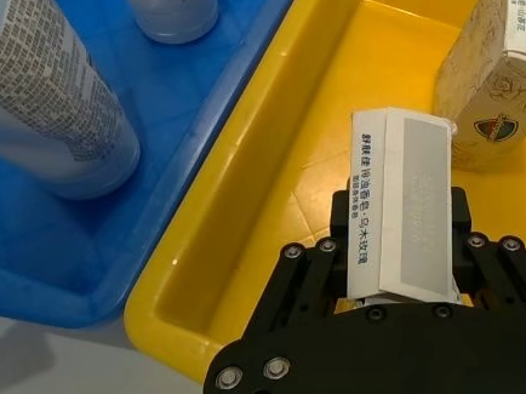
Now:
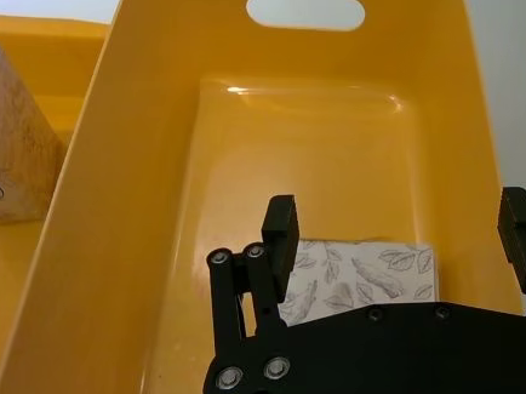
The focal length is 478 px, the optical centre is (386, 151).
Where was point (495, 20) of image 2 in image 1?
out of view
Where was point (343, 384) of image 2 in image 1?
on the gripper
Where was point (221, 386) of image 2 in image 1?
on the gripper
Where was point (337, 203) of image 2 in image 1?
out of view
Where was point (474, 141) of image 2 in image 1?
out of view
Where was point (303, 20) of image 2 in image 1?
out of view
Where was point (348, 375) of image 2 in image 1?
on the gripper
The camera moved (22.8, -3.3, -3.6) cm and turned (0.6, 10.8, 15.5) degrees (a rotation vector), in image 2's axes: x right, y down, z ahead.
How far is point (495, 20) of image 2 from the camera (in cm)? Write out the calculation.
Match in image 1: out of view, so can't triangulate
Estimated depth ≈ 47.5 cm
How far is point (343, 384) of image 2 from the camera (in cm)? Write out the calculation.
Match in image 1: it moves with the camera, so can't triangulate
Estimated depth ≈ 10.4 cm
